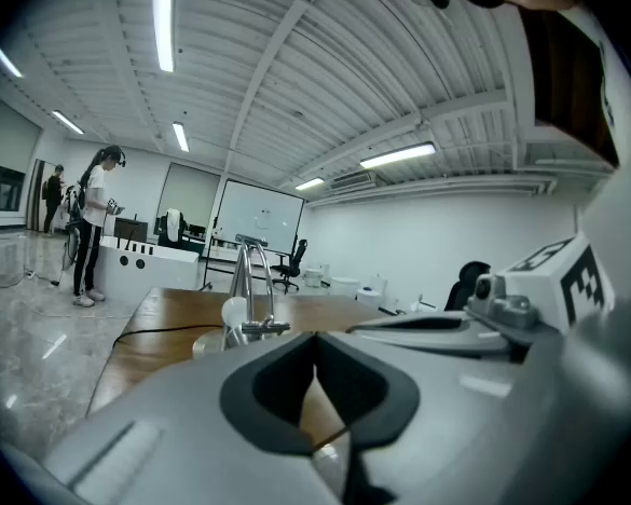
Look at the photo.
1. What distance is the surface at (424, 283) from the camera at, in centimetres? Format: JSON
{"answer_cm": 244.7}
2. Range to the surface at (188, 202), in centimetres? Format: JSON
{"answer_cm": 347.7}
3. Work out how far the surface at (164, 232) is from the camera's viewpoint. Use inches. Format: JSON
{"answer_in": 89.6}
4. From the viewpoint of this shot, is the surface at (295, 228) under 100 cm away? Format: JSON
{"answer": false}
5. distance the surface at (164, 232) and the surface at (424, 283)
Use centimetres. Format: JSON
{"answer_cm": 465.9}
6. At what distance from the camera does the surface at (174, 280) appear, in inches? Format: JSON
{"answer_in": 54.7}
